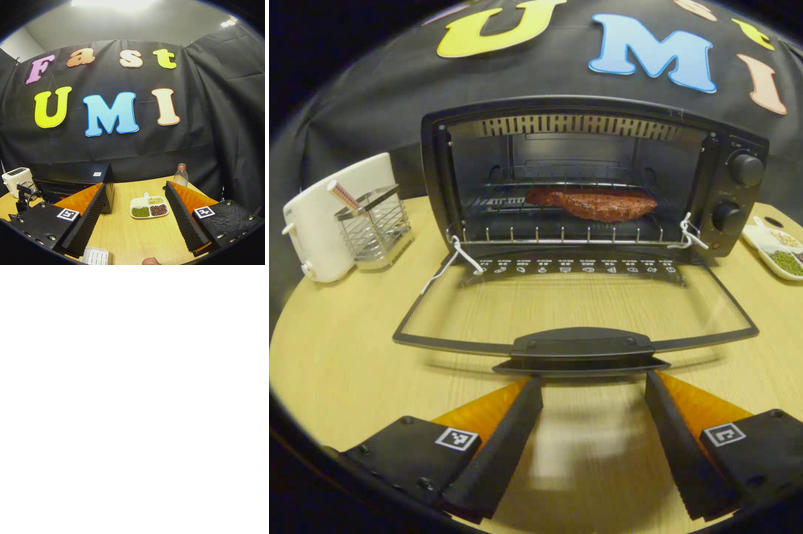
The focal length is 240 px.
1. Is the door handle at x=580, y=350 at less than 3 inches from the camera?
nope
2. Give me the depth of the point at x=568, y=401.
around 5.8 inches
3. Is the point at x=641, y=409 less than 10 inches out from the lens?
yep
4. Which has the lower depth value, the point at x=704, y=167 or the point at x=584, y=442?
the point at x=584, y=442
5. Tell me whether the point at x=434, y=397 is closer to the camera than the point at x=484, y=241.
yep
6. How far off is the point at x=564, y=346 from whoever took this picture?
around 5.8 inches
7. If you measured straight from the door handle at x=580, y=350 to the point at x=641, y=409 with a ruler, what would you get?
around 2.9 inches
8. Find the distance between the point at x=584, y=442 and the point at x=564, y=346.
around 3.2 inches
